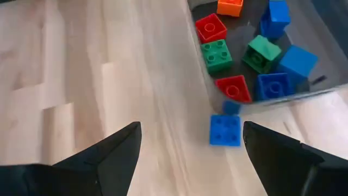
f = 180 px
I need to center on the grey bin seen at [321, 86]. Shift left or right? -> right
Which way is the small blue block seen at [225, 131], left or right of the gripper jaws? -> right
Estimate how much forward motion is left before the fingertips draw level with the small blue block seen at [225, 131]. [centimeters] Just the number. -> 6.7
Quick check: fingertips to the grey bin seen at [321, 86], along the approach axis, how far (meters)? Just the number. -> 0.109
